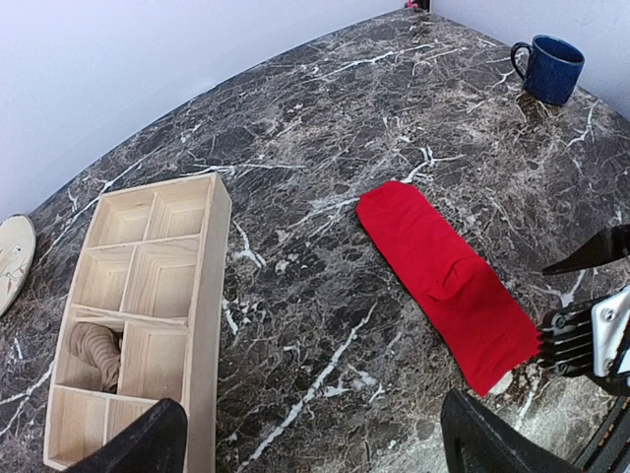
- To shove the bright red fabric sock near (488, 334) toward the middle of the image, which side of it do you press on, right or left?
- right
- If the goal is to get the wooden tray near (156, 240) nearer the photo's vertical midline, should I tap its right or left side?
- left
